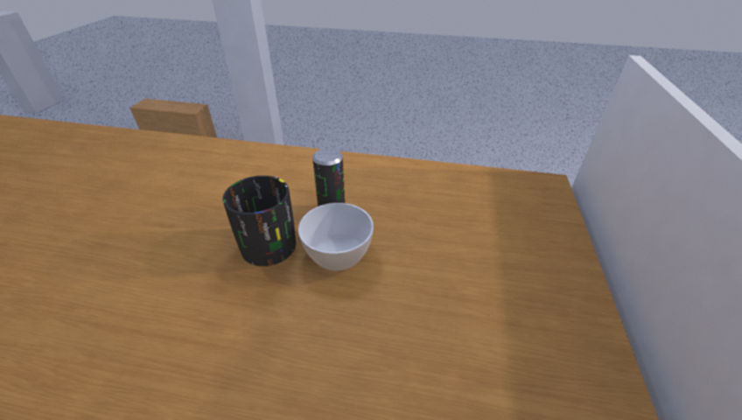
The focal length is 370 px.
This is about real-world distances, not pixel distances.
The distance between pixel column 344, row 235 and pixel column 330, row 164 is 13.6 cm.
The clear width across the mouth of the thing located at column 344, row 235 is 11.8 cm.
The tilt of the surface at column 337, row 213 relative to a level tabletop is 78 deg.
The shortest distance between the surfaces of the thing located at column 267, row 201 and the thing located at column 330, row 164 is 6.1 cm.
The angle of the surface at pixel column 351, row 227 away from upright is 22 deg.
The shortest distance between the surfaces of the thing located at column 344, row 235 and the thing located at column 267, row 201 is 1.3 cm.
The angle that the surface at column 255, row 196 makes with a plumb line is 1 deg.
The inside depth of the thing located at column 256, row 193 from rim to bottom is 11.4 cm.
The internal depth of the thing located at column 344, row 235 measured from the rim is 5.8 cm.
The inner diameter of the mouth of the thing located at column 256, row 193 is 9.4 cm.
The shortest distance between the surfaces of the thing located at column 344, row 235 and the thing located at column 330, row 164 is 1.7 cm.
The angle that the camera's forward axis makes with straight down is 50 deg.
